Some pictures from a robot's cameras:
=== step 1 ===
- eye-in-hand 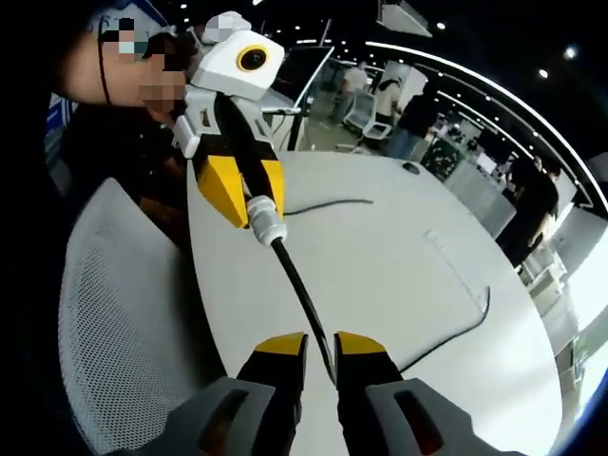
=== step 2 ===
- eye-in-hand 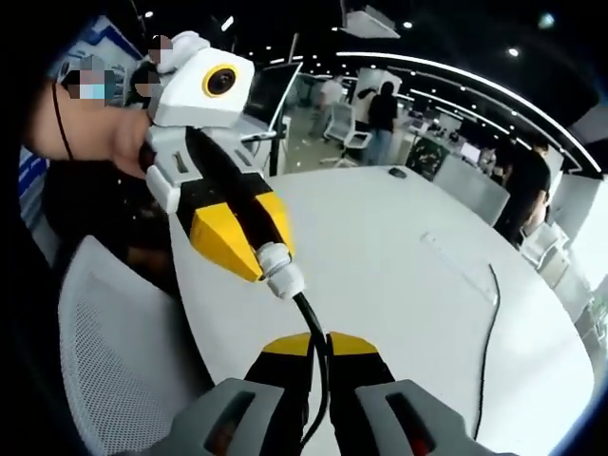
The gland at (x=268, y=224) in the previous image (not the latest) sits 0.113 m from the camera.
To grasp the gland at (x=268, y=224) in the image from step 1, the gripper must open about 0.018 m.
